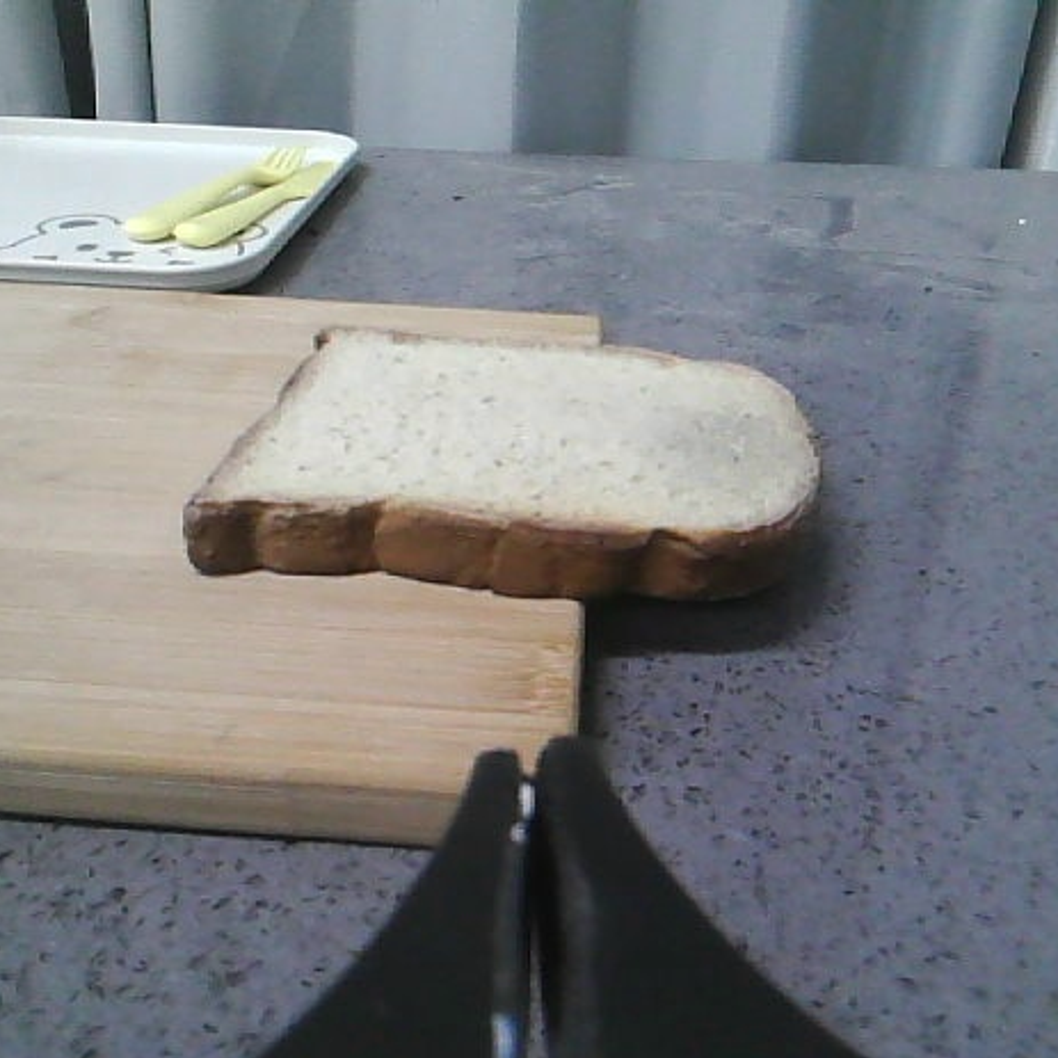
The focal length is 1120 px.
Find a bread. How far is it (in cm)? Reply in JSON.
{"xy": [533, 469], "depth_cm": 26.3}
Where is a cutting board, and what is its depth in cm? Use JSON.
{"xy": [14, 640], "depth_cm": 22.8}
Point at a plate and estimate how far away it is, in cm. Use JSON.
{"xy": [19, 199], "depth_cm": 55.9}
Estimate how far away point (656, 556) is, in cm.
24.3
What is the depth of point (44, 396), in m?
0.329
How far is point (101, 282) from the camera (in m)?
0.444
